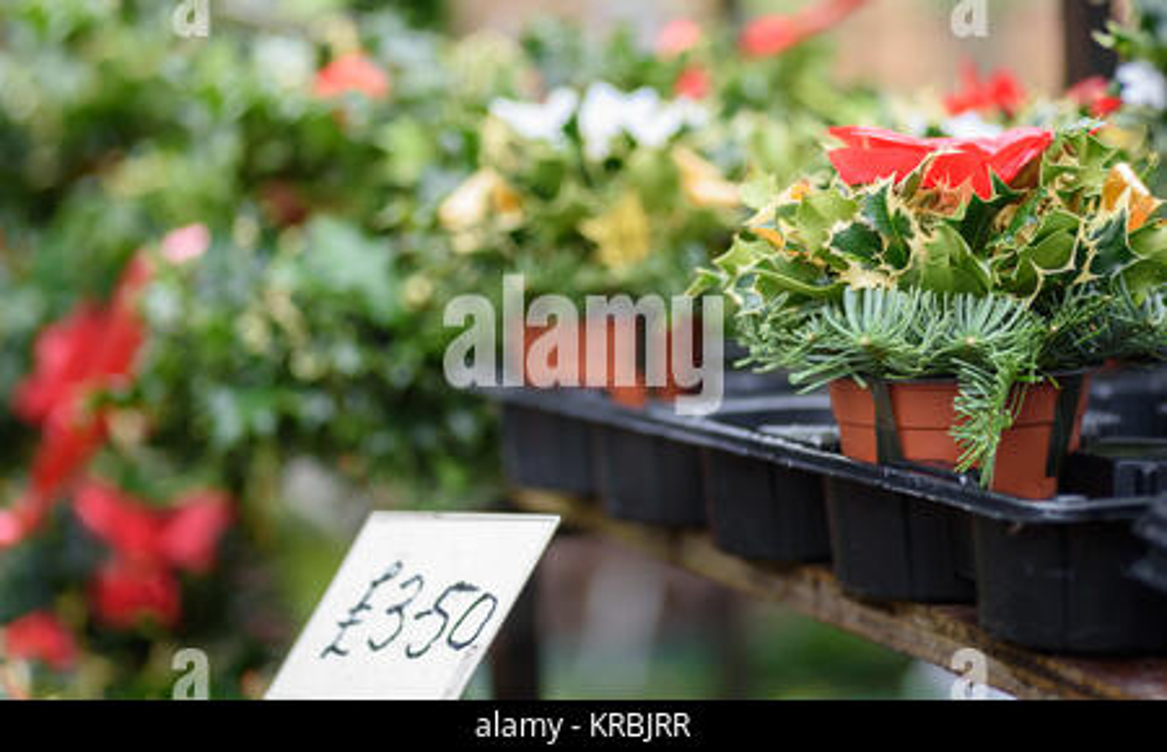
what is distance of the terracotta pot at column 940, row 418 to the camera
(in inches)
39.8in
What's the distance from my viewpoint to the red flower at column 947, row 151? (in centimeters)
100.3cm
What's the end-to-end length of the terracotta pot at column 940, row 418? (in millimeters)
120mm
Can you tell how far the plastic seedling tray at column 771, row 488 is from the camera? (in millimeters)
1177mm
